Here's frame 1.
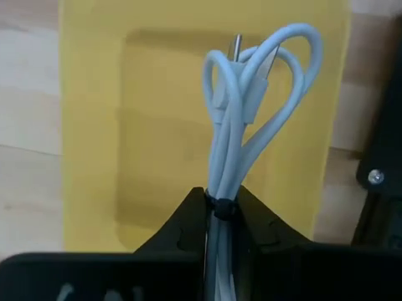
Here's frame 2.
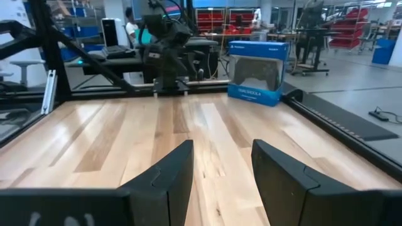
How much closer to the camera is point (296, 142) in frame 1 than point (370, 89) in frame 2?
2.831 meters
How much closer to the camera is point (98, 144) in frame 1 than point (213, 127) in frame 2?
0.352 meters
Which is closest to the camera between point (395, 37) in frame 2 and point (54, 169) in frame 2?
point (54, 169) in frame 2
